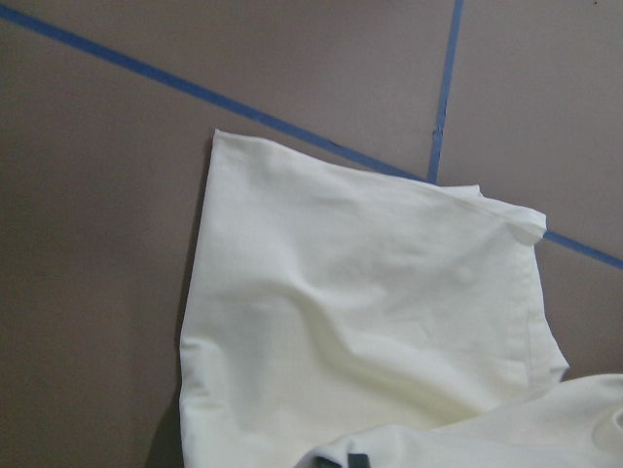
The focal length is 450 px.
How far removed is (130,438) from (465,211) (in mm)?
325

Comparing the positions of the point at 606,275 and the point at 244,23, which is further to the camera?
the point at 606,275

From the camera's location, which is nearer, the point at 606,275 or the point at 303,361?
the point at 303,361

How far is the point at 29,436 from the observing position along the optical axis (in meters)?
0.277

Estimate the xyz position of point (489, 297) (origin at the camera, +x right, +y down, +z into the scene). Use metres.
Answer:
(0.159, 0.055, 0.406)

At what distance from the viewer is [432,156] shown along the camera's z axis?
1.392 feet

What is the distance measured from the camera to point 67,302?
30.1 cm

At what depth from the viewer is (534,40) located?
0.510 meters

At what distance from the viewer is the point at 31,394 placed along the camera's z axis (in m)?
0.283

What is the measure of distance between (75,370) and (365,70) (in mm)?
340

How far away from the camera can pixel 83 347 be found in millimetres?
298

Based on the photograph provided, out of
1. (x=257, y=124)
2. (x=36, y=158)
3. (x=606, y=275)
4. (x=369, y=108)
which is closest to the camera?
(x=36, y=158)

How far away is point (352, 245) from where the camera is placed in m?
0.371

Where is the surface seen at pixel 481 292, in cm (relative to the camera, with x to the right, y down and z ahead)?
(15.1, 5.0, 40.5)

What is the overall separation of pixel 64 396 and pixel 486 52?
0.493 metres

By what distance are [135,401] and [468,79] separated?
0.420 meters

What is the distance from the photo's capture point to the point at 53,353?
29.2cm

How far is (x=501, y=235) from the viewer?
1.383 ft

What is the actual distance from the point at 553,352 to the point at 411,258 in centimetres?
16.6

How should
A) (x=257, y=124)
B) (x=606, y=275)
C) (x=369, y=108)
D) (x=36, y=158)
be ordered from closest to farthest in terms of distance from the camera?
(x=36, y=158)
(x=257, y=124)
(x=369, y=108)
(x=606, y=275)

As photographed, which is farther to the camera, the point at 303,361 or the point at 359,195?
the point at 359,195

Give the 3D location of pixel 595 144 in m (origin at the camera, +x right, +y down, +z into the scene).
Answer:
(0.317, -0.103, 0.505)

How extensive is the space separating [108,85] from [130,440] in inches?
9.99
